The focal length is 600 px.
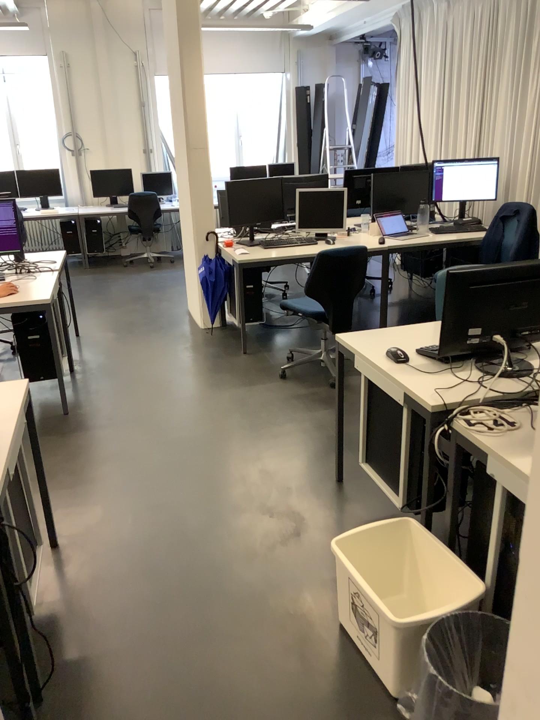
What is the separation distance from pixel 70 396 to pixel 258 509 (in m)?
1.80

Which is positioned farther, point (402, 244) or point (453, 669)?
point (402, 244)

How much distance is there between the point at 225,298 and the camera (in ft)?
15.8

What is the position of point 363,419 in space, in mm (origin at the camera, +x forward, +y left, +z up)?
(2535, -400, -285)

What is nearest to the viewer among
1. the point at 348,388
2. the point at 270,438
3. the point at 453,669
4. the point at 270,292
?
the point at 453,669

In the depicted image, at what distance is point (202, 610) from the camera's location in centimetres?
207

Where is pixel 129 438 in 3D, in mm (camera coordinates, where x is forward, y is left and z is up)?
(3316, 776, -482)

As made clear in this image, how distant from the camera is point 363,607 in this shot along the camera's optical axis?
179 cm

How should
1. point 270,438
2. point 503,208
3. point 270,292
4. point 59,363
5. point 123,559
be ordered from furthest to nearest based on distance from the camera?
point 503,208 > point 270,292 > point 59,363 > point 270,438 > point 123,559

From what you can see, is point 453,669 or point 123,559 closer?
point 453,669

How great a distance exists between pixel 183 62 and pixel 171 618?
160 inches

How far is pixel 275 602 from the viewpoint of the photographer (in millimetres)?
2098

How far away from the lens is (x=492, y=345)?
224cm

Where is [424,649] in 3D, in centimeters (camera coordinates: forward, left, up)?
(163, -43, -82)

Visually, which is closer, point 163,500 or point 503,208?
point 163,500

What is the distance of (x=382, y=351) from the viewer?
2381mm

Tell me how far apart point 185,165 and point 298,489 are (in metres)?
3.09

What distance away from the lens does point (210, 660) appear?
1868 mm

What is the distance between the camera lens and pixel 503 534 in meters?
1.69

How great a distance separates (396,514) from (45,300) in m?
2.39

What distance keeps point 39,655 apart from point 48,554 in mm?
654

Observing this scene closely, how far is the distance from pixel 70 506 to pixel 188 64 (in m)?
3.47

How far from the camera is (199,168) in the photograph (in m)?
4.89
